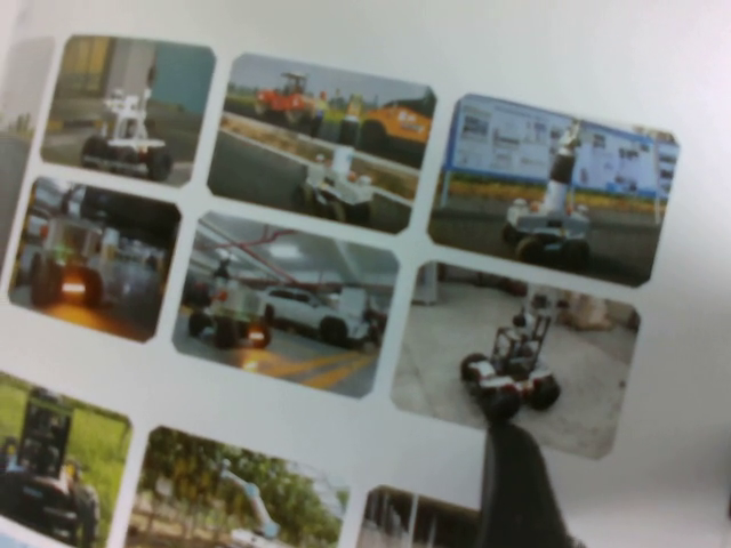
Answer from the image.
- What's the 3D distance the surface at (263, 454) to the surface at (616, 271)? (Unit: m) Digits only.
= 0.073
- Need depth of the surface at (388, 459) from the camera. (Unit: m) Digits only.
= 0.128
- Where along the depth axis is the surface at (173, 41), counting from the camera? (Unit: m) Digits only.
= 0.141
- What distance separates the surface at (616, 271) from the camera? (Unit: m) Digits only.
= 0.124
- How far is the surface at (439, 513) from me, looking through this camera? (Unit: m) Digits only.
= 0.126
